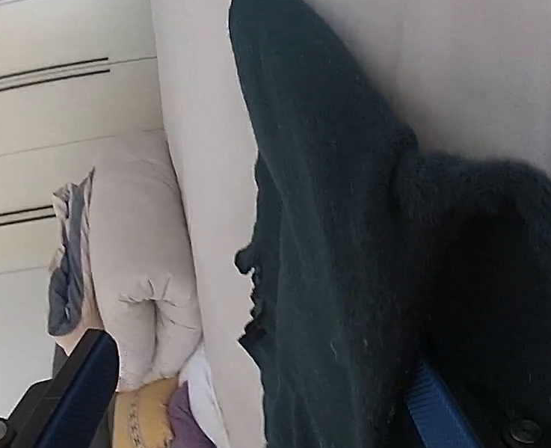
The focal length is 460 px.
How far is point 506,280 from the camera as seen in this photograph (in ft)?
0.340

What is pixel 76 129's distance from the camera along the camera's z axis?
90.68 inches

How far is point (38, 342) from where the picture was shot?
2385 millimetres

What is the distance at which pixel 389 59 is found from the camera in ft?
0.473

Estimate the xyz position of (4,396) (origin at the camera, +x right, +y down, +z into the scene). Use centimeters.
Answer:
(-147.5, 95.5, 207.4)

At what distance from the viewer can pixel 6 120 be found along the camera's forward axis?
2.158m

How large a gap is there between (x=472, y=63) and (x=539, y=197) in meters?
0.039

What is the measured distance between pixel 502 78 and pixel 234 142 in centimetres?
34.6

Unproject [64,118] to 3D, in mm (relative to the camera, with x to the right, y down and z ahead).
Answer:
(-1134, -568, 2254)

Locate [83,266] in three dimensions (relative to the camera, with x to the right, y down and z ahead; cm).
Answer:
(-59.3, 13.3, 133.3)

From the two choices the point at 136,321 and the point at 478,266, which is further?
the point at 136,321

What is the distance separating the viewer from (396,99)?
14.5 cm

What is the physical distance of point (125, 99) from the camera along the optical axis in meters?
2.268

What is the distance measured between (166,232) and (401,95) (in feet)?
3.863

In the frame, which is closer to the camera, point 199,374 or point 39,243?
point 199,374

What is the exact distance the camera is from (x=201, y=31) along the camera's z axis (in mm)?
467

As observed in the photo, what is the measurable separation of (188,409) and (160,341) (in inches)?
11.22

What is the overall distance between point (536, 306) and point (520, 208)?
24 millimetres

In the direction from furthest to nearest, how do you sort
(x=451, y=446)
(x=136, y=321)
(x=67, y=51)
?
(x=67, y=51) → (x=136, y=321) → (x=451, y=446)

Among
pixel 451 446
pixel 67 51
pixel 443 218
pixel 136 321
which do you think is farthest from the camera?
pixel 67 51

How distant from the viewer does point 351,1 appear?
0.158 metres

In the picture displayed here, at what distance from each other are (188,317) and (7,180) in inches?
71.49

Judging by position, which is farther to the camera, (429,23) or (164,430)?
(164,430)
